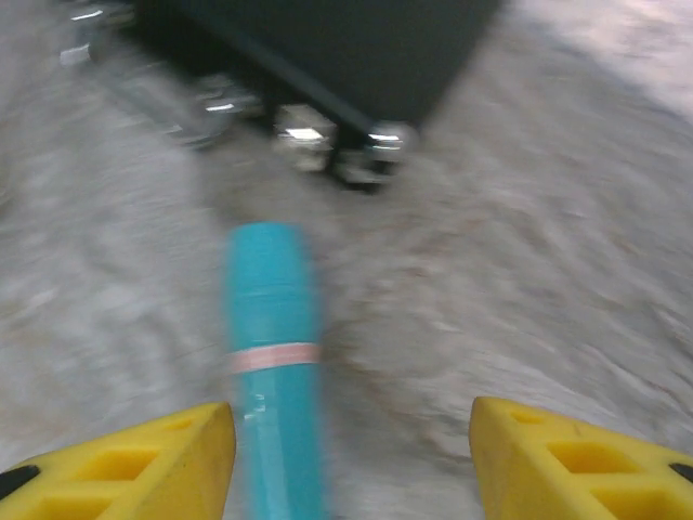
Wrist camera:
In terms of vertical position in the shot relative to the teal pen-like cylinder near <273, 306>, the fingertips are further down.
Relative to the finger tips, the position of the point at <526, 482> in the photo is lower.
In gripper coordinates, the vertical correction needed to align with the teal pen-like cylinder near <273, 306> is 3 centimeters down.
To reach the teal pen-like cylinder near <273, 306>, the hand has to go left.
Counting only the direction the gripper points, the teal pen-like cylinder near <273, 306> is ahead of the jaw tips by 9 centimeters.
